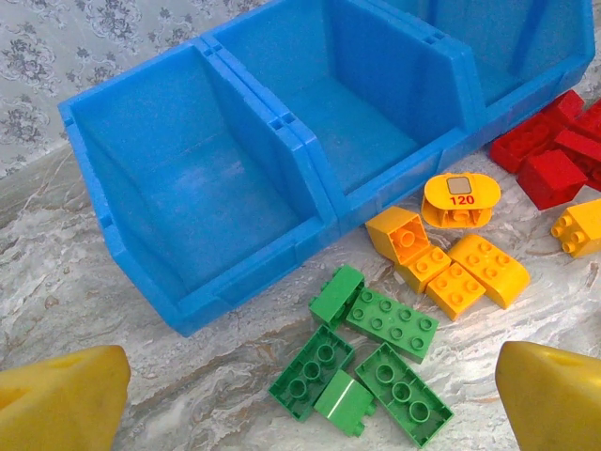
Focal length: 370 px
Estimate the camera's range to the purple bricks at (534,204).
I can't find the purple bricks in this picture.
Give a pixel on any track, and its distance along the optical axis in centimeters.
I'd need a view that shows the track, and this one doesn't.
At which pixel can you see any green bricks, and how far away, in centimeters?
(390,321), 28.1cm
